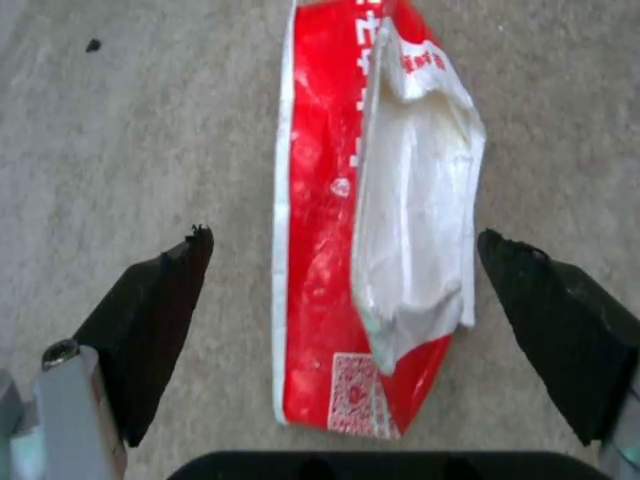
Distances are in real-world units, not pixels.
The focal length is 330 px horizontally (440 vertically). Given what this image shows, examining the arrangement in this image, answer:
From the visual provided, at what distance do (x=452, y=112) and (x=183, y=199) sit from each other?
151mm

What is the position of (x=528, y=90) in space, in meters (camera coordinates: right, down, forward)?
(0.097, -0.053, 0.151)

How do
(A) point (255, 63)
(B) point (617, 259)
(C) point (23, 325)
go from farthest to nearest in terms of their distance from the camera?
(C) point (23, 325) → (A) point (255, 63) → (B) point (617, 259)

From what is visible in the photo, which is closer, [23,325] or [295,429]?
[295,429]

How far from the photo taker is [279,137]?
0.15m

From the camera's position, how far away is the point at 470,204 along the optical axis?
14.6 cm

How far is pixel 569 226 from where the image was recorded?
5.64 inches

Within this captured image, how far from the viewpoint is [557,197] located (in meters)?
0.14

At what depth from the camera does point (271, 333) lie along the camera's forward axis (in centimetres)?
17.4

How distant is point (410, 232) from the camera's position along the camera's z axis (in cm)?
12.8

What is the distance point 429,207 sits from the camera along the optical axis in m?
0.13

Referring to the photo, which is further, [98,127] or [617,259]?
[98,127]

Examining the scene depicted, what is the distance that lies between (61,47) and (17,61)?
1.66 inches

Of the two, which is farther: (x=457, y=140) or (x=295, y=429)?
(x=295, y=429)

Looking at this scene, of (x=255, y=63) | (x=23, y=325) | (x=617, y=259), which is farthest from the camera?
(x=23, y=325)

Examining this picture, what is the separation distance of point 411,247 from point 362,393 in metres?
0.05

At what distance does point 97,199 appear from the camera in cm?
21.1

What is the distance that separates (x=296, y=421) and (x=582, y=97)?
17.1 centimetres

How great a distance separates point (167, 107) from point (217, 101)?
3.6cm

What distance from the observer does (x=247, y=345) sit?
0.18 metres

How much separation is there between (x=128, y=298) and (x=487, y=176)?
0.15 meters

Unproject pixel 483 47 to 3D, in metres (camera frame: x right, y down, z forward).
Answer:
(0.079, -0.071, 0.157)

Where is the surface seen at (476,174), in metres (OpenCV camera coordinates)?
(0.070, -0.023, 0.147)
